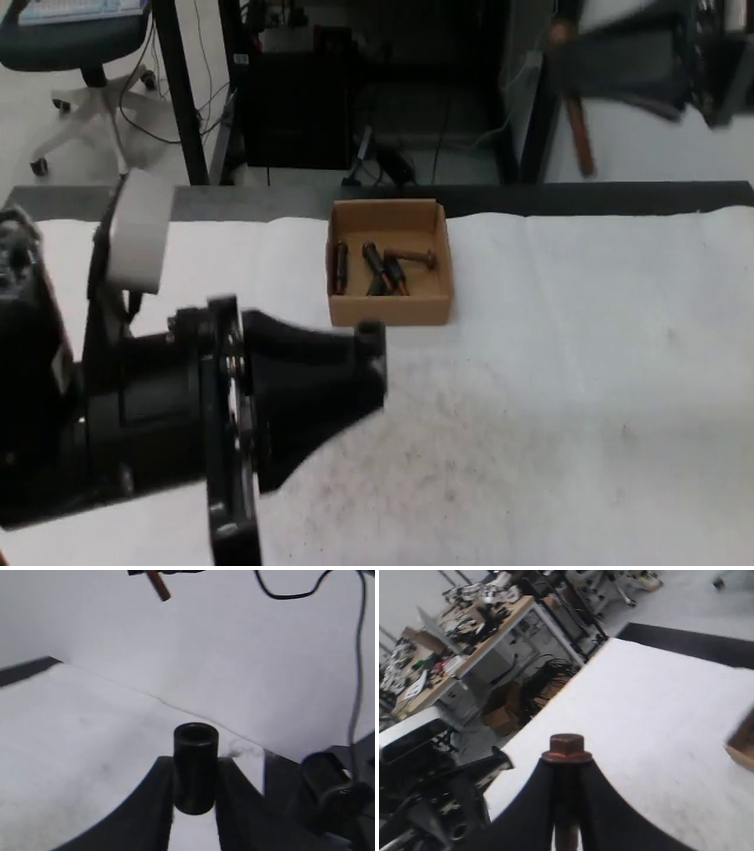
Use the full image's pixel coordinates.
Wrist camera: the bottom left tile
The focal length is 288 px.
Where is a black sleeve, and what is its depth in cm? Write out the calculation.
Position in the image: (194, 757)
Endpoints: (196, 722), (196, 814)
Size in pixels = 814 − 722 = 92 px
Physical size ≈ 3.6 cm
Depth = focal length × physical size / size in pixels = 288 × 3.6 / 92 = 11.3 cm
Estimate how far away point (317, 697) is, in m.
0.662
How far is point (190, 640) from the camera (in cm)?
68.9
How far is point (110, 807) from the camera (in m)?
0.450
